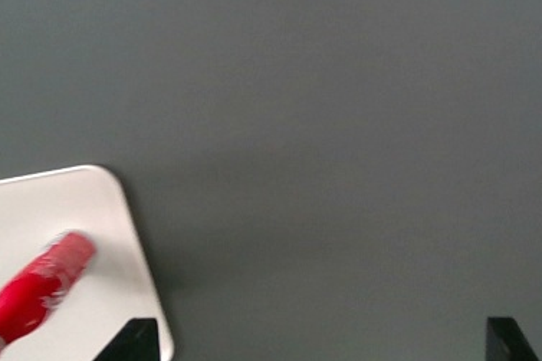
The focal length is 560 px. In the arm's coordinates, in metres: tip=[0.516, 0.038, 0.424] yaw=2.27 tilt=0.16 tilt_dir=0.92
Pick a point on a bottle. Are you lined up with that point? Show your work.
Bottle: pixel (26, 301)
Spot straight below the gripper: (328, 72)
Offset right in the picture ≈ -0.268 m
Offset up in the picture ≈ -0.173 m
Picture right, in the arm's axes = (cos(yaw), sin(yaw)) = (cos(2.27), sin(2.27)) = (-0.644, 0.765)
Picture up, in the arm's axes = (-sin(yaw), cos(yaw)) = (-0.765, -0.644)
Move = offset right * picture right + offset up * picture up = -0.268 * (-0.644, 0.765) + (-0.173) * (-0.765, -0.644) = (0.305, -0.094) m
New position = tip + move = (0.516, 0.038) + (0.305, -0.094) = (0.821, -0.056) m
Distance to move = sqrt(0.305^2 + (-0.094)^2) = 0.319 m
Lined up (within 0.02 m)? 0.319 >= 0.02, so no
